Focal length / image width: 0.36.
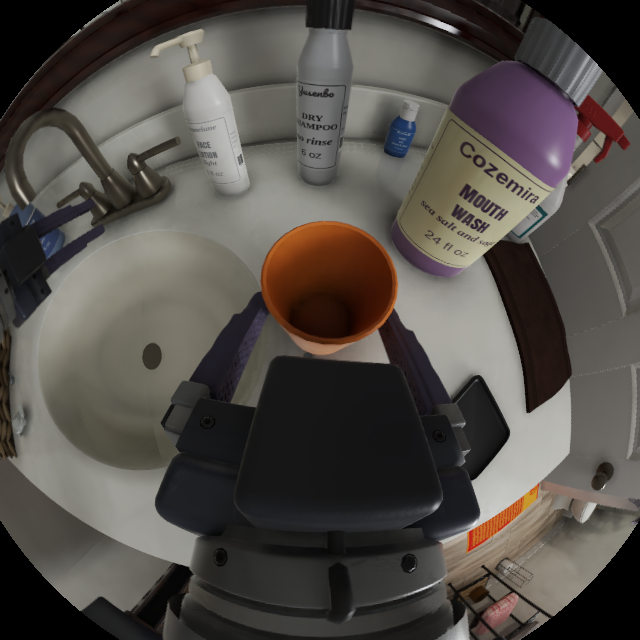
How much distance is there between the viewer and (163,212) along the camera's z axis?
236 millimetres

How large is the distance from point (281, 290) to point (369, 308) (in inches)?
2.37

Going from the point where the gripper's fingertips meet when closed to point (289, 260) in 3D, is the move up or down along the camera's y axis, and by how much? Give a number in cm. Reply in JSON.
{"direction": "up", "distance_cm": 2.8}

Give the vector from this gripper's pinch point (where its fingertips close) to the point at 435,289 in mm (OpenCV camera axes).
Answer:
(121, -23, 53)

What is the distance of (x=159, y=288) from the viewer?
31.2 centimetres

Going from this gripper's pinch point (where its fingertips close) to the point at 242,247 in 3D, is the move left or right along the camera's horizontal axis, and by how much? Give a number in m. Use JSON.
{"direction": "left", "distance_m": 0.085}

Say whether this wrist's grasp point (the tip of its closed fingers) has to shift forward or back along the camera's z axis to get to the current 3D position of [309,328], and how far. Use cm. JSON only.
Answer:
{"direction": "forward", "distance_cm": 3.2}

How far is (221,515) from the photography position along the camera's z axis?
3.2 centimetres

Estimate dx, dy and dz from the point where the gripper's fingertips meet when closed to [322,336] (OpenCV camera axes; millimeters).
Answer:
(-1, 24, 31)

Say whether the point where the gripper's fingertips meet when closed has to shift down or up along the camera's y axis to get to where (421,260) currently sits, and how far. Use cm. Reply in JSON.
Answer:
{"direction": "up", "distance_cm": 5.0}

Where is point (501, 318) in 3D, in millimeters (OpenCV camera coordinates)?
(224, -2, 218)

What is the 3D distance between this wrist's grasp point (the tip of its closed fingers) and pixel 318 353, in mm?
36

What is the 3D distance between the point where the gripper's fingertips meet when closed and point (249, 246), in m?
0.12

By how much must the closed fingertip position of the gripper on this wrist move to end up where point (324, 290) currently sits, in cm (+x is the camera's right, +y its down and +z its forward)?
(0.1, -1.7, 3.3)

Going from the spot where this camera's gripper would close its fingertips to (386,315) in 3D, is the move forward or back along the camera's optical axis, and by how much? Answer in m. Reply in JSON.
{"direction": "back", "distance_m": 0.060}

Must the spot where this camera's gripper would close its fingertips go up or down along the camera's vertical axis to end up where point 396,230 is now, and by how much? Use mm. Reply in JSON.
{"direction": "up", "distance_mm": 83}

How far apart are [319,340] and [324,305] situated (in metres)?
0.11

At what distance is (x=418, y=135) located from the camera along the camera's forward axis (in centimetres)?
27.9

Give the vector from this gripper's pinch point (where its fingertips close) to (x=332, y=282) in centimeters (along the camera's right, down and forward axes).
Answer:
(0.7, -2.2, 1.7)
